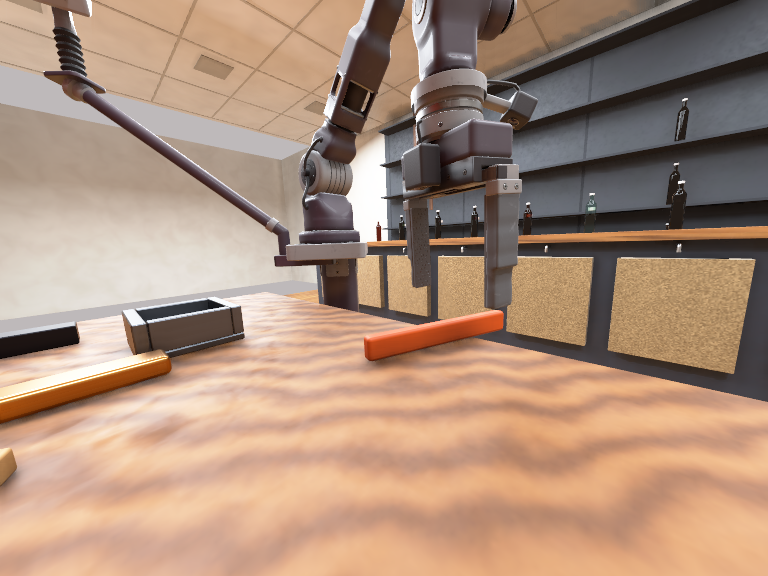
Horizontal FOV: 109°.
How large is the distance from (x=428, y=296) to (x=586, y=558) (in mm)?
2816

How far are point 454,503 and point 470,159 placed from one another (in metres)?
0.22

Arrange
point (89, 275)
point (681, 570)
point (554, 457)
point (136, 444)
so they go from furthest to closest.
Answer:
point (89, 275) → point (136, 444) → point (554, 457) → point (681, 570)

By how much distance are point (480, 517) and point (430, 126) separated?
0.896 ft

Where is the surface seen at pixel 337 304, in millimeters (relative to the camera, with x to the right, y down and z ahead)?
(-119, 42, 698)

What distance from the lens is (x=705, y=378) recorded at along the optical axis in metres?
1.65

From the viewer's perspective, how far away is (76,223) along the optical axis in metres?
4.68

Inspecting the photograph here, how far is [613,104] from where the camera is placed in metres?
2.71

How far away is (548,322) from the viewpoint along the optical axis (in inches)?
83.61

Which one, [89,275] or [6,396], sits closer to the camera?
[6,396]

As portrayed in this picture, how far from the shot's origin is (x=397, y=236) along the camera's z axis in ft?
15.98

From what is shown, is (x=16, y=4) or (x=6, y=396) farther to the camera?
(x=16, y=4)

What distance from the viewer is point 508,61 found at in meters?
3.18

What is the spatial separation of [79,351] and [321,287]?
4030 millimetres

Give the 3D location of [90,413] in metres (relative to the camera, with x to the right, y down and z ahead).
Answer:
(-0.207, 0.088, 0.192)

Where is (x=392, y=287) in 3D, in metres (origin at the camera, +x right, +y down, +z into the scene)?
(0.099, -0.006, 3.179)

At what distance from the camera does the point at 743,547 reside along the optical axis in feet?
0.32

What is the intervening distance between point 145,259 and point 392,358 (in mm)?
6976

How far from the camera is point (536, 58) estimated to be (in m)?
3.14

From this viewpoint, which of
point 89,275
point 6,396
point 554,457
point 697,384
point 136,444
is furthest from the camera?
point 89,275

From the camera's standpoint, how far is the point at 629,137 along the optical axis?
8.854 ft

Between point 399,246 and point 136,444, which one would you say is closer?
point 136,444
